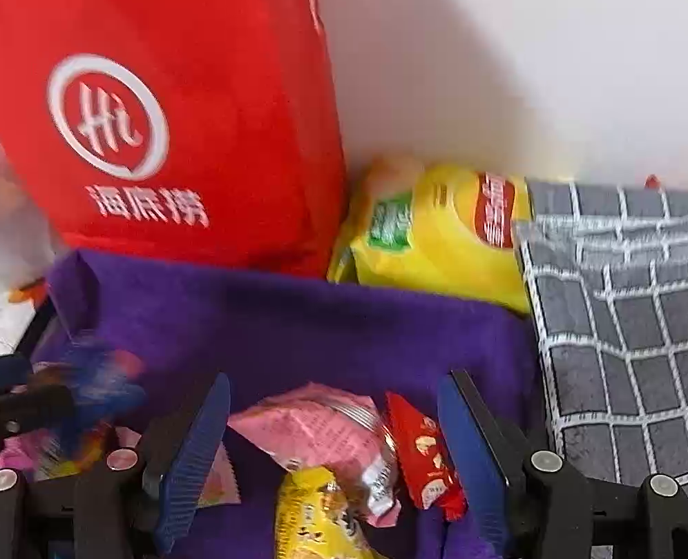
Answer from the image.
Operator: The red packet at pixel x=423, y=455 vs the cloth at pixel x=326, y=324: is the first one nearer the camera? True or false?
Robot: True.
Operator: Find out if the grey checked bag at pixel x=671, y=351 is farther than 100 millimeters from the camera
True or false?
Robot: True.
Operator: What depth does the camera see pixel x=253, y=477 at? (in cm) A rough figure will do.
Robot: Its depth is about 22 centimeters.
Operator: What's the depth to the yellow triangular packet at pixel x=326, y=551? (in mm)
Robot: Roughly 155 millimeters.
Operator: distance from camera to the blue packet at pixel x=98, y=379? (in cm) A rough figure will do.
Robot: Its depth is about 20 centimeters.
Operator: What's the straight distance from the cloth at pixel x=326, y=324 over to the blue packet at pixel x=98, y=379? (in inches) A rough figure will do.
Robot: About 6 inches.
